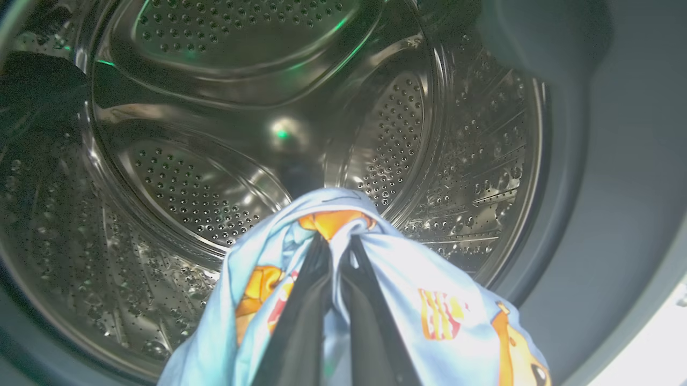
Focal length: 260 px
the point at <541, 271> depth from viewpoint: 16cm
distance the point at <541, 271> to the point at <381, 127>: 27cm
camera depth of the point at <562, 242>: 15cm
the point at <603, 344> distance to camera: 12cm
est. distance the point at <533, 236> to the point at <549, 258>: 2cm
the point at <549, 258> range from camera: 16cm
